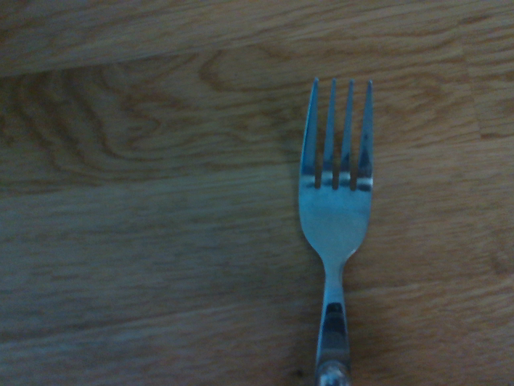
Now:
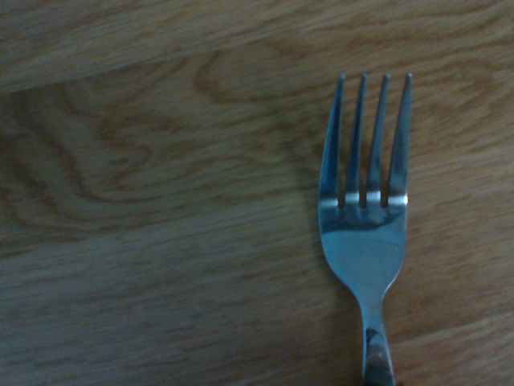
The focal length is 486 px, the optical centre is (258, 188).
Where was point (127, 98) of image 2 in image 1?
[146, 81]
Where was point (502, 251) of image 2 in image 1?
[434, 229]
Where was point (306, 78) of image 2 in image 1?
[288, 77]
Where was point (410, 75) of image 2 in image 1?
[371, 81]
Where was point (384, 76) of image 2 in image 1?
[350, 81]
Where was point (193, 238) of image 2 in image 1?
[184, 193]
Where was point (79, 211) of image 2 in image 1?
[99, 164]
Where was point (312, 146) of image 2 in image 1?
[286, 131]
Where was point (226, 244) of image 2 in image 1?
[209, 201]
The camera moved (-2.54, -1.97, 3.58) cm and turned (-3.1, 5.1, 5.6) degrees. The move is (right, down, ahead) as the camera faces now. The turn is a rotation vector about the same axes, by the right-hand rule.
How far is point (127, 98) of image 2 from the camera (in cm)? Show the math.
Match in image 1: (146, 81)
Lens distortion: small
Corrected for the turn = (146, 81) rotated by (3.1, -5.1, -5.6) degrees = (86, 64)
Shift in x = 86 - 127 = -41 px
Pixels from centre = 86 - 258 = -172 px
Depth = (focal length * move right - pixels from centre * move ahead) / shift = (486 * (-2.54) - (-172) * 3.58) / (-41) = (-1234.44 - (-615.76)) / (-41) = -618.68 / (-41) = 15.1 cm
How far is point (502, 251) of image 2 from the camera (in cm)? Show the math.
Match in image 1: (434, 229)
Lens distortion: small
Corrected for the turn = (434, 229) rotated by (3.1, -5.1, -5.6) degrees = (388, 187)
Shift in x = 388 - 502 = -114 px
Pixels from centre = 388 - 258 = 130 px
Depth = (focal length * move right - pixels from centre * move ahead) / shift = (486 * (-2.54) - 130 * 3.58) / (-114) = (-1234.44 - 465.4) / (-114) = -1699.84 / (-114) = 14.9 cm
